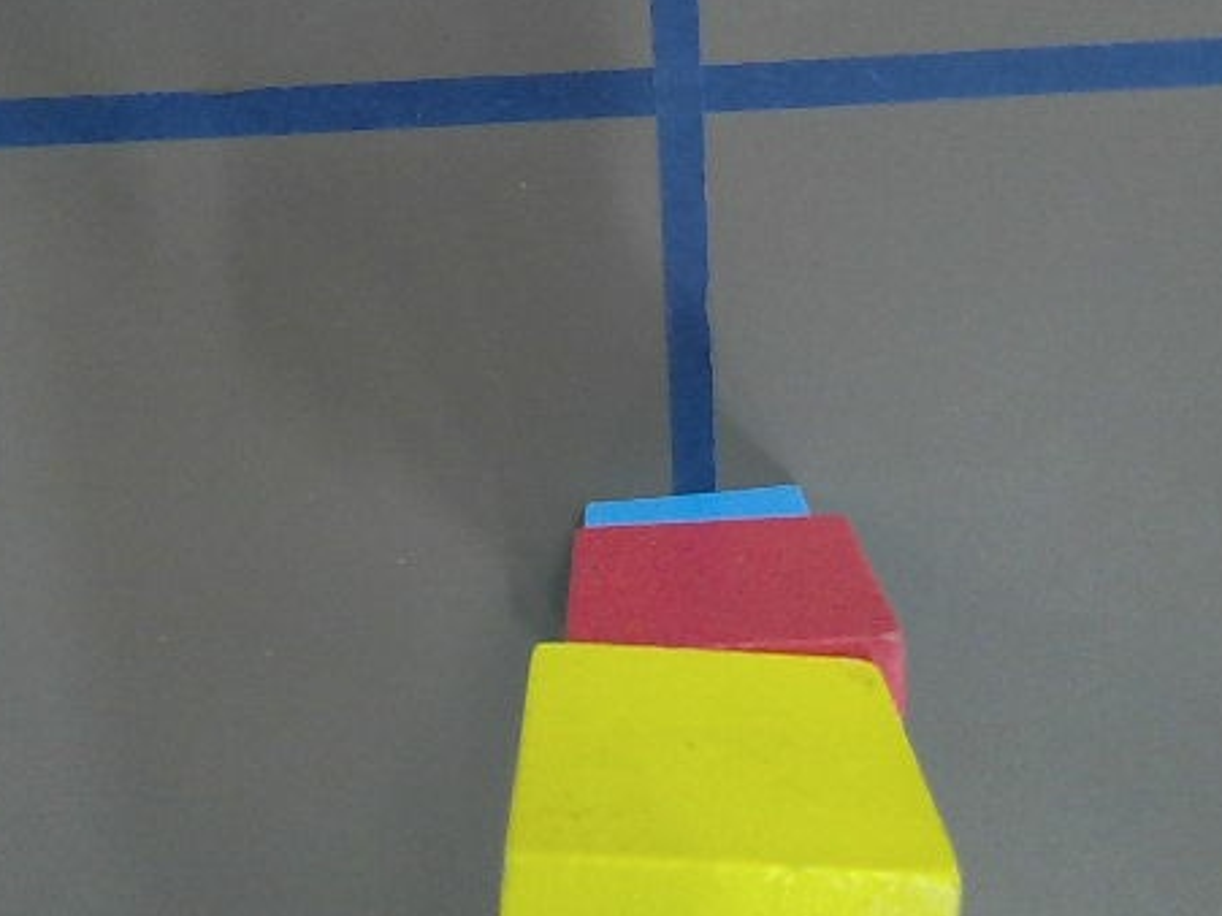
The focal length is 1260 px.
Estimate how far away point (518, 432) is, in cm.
27.4
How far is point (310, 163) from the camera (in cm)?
26.6
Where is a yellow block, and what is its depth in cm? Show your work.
Location: (705, 795)
Opposite edges: (516, 789), (925, 789)
Span in the image = 925 − 516 = 409 px
Actual span ≈ 5.2 cm
Distance from the camera = focal length × actual span ÷ span in the image = 1260 × 5.2 ÷ 409 = 16.0 cm
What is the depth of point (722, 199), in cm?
27.1
